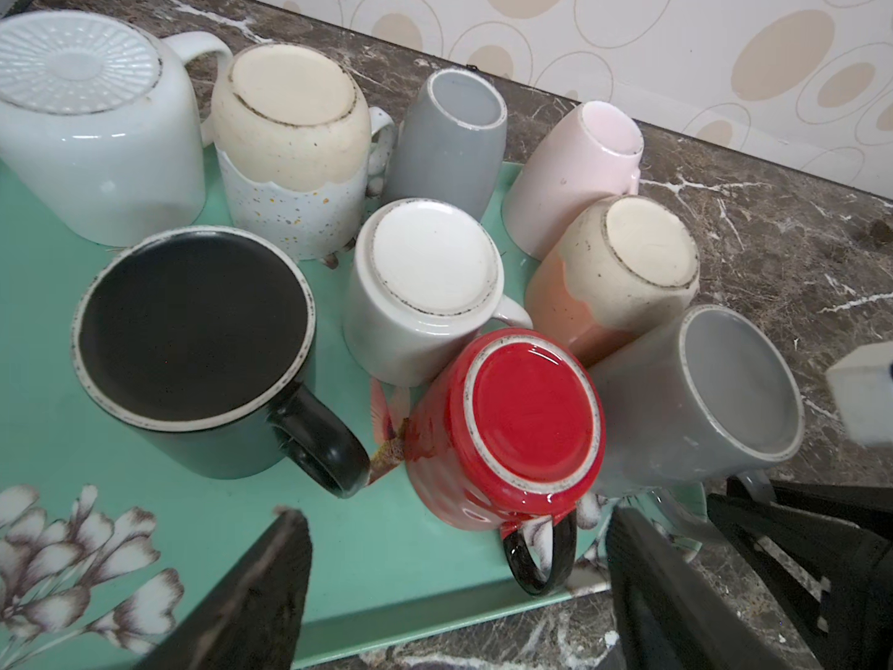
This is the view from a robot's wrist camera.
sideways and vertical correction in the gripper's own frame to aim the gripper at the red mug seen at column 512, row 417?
Right: 26 mm, down: 41 mm.
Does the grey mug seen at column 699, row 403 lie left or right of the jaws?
Right.
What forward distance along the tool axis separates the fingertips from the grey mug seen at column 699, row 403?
85 mm.
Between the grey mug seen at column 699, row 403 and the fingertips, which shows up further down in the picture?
The fingertips.
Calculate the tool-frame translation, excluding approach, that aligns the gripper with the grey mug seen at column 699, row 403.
Right: 110 mm, down: 35 mm.
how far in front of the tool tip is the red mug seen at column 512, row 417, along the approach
84 mm.
